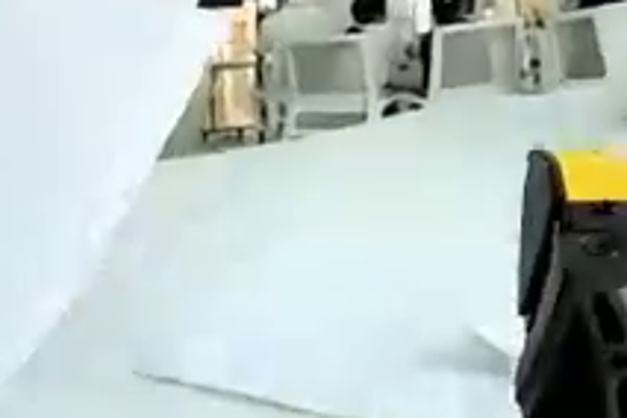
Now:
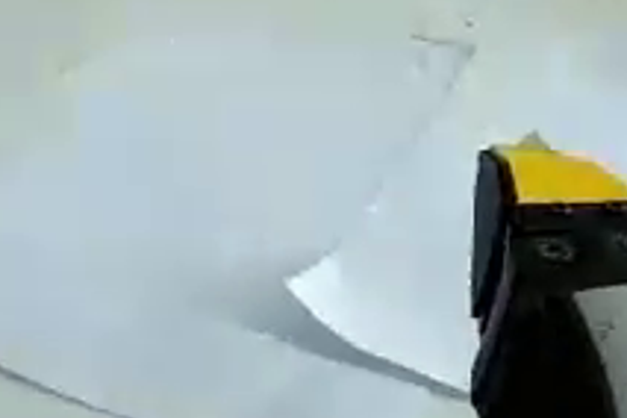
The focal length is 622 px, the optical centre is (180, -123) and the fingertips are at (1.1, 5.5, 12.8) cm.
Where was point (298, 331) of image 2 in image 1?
[478, 359]
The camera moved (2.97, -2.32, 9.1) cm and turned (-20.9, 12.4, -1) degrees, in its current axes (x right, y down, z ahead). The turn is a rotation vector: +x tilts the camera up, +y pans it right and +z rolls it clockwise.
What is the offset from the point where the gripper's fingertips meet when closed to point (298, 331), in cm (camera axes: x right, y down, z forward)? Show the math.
Match in image 1: (478, 359)
Lens distortion: too large to triangulate
Depth by eye ≈ 14.6 cm
Right of the camera ≈ 3.5 cm
Down from the camera ≈ 13.5 cm
Offset = (right, down, depth) - fingertips = (3.5, 13.5, 14.6) - (1.1, 5.5, 12.8) = (2.4, 8.0, 1.8) cm
Is that point where the fingertips would close? no
